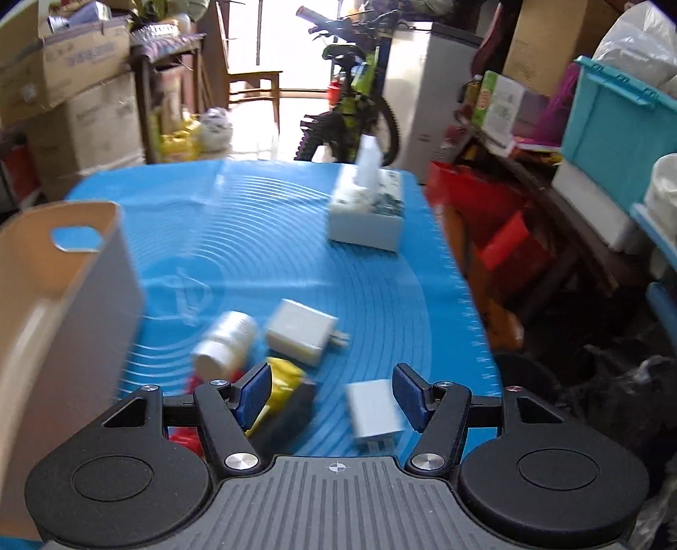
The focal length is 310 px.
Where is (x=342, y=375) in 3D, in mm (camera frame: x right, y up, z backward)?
(4, -68, -272)

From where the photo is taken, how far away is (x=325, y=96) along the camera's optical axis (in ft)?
8.500

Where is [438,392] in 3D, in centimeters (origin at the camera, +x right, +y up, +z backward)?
(3.2, -3.0, -9.5)

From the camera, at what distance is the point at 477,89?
2.972 ft

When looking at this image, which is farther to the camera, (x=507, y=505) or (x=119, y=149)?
(x=119, y=149)

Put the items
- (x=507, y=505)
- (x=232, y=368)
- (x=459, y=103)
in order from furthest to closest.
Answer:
(x=459, y=103)
(x=232, y=368)
(x=507, y=505)

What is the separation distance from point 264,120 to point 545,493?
8.011 ft

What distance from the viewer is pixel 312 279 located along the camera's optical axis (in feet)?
1.142

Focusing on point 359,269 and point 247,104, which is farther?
point 247,104

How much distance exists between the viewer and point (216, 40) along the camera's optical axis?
4.327 feet

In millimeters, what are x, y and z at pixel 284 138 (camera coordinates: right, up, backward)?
(-337, 1013, -1806)

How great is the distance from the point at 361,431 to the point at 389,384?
0.153 feet

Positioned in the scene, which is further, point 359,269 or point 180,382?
point 359,269

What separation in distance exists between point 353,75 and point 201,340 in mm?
903

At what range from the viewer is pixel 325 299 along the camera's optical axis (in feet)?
1.083

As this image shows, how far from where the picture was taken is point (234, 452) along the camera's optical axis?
0.061 meters

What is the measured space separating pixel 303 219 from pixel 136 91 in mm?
1104

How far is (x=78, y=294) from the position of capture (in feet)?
0.524

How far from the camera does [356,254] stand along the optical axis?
382 millimetres

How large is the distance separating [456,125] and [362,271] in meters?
1.207

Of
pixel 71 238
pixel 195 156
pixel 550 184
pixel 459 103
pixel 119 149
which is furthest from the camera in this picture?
pixel 195 156

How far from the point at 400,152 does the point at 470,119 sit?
50.3cm

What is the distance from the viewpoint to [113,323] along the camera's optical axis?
0.706 feet
